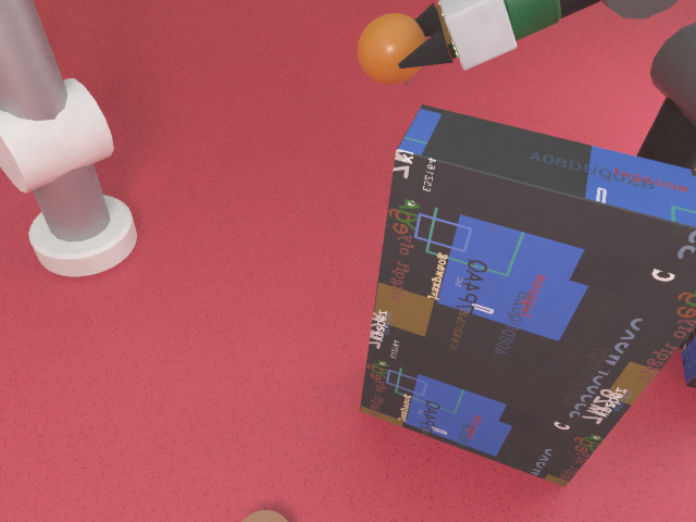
The surface at (100, 414) and the box at (525, 289) are 39 cm apart.
The depth at the surface at (264, 27) is 109 cm.
The box at (525, 289) sits 36 cm from the camera.
The distance between the lens and the surface at (659, 331) is 34 cm.
